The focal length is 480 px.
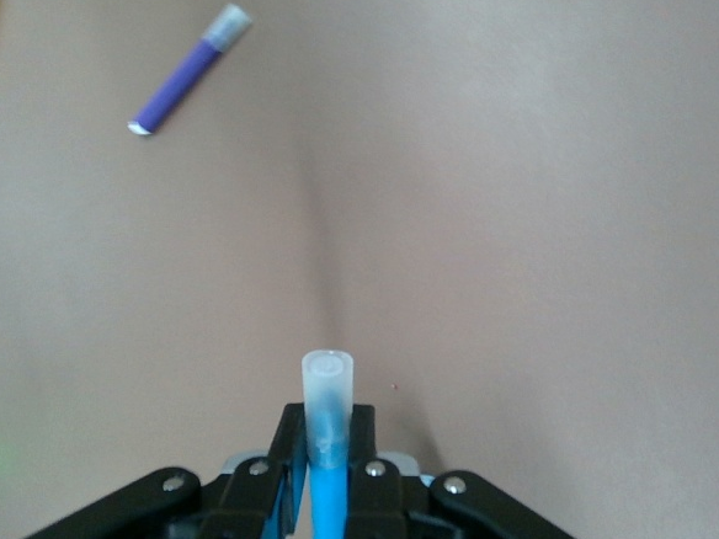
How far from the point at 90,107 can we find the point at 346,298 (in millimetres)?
295

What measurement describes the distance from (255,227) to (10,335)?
0.287 metres

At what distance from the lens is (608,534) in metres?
0.304

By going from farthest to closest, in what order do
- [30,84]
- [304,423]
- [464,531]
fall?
[30,84]
[304,423]
[464,531]

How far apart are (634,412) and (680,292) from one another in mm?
81

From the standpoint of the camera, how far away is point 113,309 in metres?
0.422

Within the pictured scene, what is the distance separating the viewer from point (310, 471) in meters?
0.151

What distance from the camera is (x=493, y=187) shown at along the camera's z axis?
12.62 inches

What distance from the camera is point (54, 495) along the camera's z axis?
44.9 centimetres

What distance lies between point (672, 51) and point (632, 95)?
1.32 inches

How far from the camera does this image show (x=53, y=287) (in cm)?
44.3

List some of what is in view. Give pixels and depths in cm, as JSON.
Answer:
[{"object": "blue marker", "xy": [328, 451], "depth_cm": 14.5}]

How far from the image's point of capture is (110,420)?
0.426 meters

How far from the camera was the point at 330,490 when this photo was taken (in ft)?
0.479

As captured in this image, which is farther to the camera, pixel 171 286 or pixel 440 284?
pixel 171 286

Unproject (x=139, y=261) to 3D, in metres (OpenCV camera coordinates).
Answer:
(-0.190, -0.007, 0.412)

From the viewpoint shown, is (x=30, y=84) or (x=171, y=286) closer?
(x=171, y=286)

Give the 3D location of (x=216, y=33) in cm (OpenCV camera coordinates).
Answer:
(-11.3, -18.7, 37.2)
